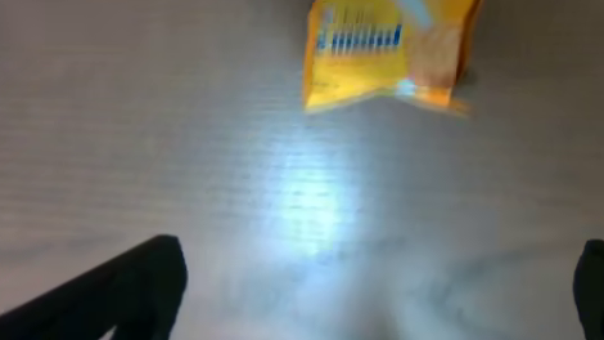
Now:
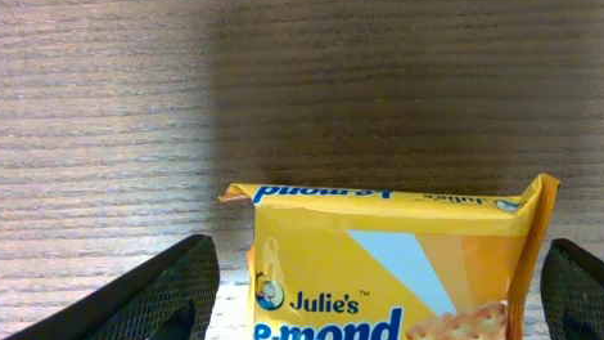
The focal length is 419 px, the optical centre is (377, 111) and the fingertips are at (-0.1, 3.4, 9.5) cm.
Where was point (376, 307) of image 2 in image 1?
[388, 21]
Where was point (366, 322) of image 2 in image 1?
[382, 29]
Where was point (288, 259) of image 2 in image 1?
out of view
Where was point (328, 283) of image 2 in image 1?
[362, 7]
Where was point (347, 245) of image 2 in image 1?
out of view
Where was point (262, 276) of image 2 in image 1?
[326, 2]
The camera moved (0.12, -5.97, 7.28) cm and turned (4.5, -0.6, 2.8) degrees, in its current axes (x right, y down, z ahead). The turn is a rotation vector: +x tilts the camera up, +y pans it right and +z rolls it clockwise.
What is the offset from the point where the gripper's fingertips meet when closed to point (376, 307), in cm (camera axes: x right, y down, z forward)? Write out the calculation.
In image 1: (388, 21)
Lens distortion: small
Without the rotation = (388, 21) rotated by (-4.5, 0.6, -2.8) degrees = (389, 54)
Disparity in y = 54 - 307 = -253 px
Pixels from centre = 54 - 111 = -57 px
Depth = (focal length × move down - pixels from centre × move ahead) / disparity = (419 × (-5.97) - (-57) × 7.28) / (-253) = (-2501.43 - (-414.96)) / (-253) = -2086.47 / (-253) = 8.2 cm
Right of the camera = (x - centre x) × depth / focal length = (376 - 377) × 8.2 / 419 = 0.0 cm
Down from the camera = (y - centre y) × depth / focal length = (307 - 111) × 8.2 / 419 = 3.8 cm
Offset = (right, down, depth) - fingertips = (0.0, 3.8, 8.2) - (-0.1, 3.4, 9.5) = (0.1, 0.4, -1.3) cm
Between the fingers? yes
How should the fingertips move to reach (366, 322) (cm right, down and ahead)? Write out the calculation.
In image 1: (382, 29)
Lens distortion: small
Without the rotation = (382, 29) rotated by (-4.5, 0.6, -2.8) degrees = (383, 62)
Disparity in y = 62 - 322 = -260 px
Pixels from centre = 62 - 111 = -49 px
Depth = (focal length × move down - pixels from centre × move ahead) / disparity = (419 × (-5.97) - (-49) × 7.28) / (-260) = (-2501.43 - (-356.72)) / (-260) = -2144.71 / (-260) = 8.2 cm
Right of the camera = (x - centre x) × depth / focal length = (366 - 377) × 8.2 / 419 = -0.2 cm
Down from the camera = (y - centre y) × depth / focal length = (322 - 111) × 8.2 / 419 = 4.1 cm
Offset = (right, down, depth) - fingertips = (-0.2, 4.1, 8.2) - (-0.1, 3.4, 9.5) = (-0.1, 0.7, -1.3) cm
Between the fingers? yes
